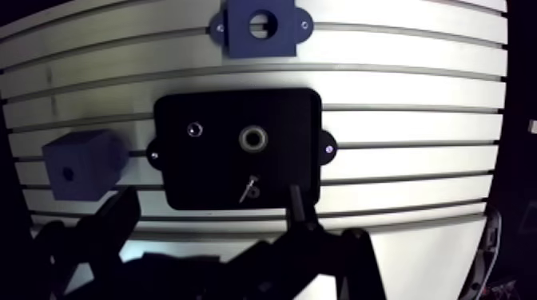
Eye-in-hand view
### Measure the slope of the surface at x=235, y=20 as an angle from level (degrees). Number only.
2

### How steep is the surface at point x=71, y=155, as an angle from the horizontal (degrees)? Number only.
1

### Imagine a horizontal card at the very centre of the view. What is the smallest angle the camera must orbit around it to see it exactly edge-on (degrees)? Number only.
72

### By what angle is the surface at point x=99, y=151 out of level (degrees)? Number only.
89

